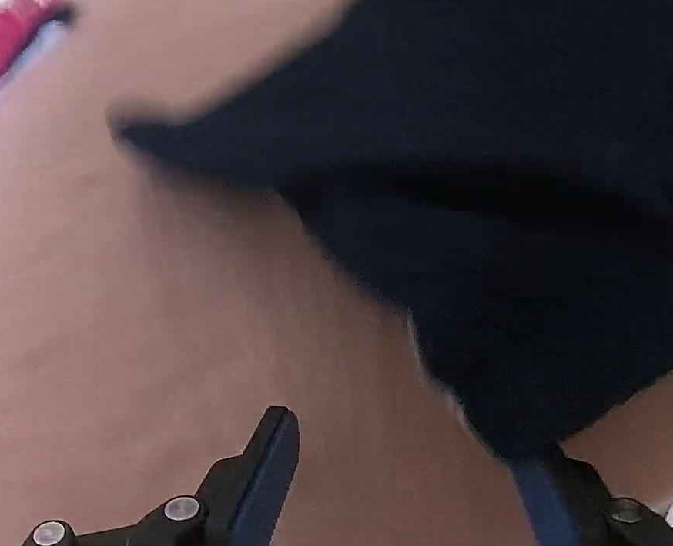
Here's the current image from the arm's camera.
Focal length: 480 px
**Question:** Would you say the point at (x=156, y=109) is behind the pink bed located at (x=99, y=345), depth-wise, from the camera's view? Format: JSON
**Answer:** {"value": true}

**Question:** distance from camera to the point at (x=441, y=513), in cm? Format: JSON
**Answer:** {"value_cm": 12.1}

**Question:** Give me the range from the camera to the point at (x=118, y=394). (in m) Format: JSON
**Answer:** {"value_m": 0.154}

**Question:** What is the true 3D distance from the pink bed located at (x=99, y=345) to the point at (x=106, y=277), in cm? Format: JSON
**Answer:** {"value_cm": 3.0}

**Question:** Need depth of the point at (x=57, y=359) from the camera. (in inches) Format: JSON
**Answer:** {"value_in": 6.5}

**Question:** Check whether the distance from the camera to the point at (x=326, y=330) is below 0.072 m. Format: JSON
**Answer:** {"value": false}

